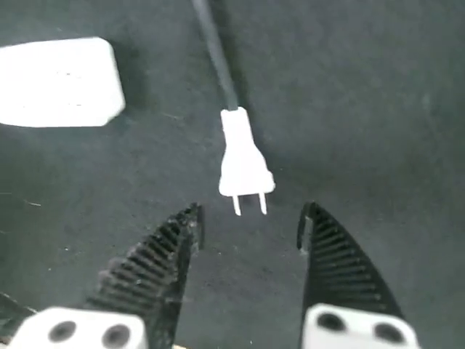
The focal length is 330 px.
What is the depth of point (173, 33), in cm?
12.8
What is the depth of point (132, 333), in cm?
7.4
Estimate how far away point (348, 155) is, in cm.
15.1
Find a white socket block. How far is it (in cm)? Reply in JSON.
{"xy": [59, 81], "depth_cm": 12.5}
